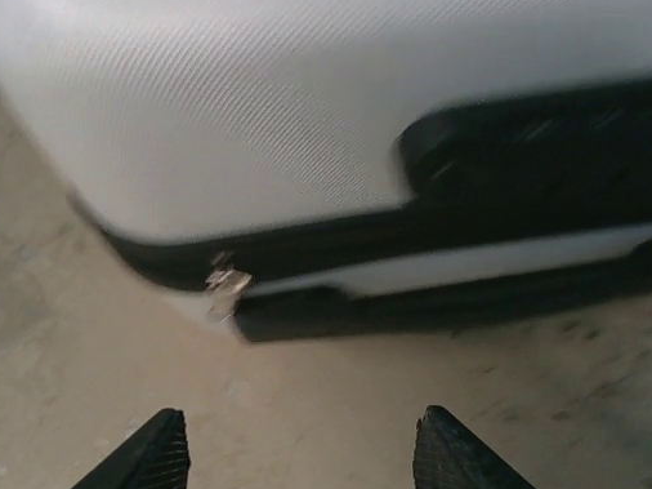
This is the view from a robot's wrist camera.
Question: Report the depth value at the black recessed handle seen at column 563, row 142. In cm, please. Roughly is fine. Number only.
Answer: 14

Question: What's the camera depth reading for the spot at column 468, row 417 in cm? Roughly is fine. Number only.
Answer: 25

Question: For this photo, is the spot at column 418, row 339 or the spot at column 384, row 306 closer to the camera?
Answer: spot at column 384, row 306

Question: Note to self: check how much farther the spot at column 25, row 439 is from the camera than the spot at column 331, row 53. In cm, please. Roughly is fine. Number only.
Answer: 15

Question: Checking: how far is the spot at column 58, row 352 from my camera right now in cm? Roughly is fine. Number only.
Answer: 28

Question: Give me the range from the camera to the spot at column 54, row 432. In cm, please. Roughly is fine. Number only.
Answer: 26

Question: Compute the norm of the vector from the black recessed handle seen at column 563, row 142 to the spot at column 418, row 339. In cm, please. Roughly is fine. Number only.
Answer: 16

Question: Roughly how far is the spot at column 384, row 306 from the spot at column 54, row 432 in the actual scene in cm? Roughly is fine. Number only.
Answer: 19

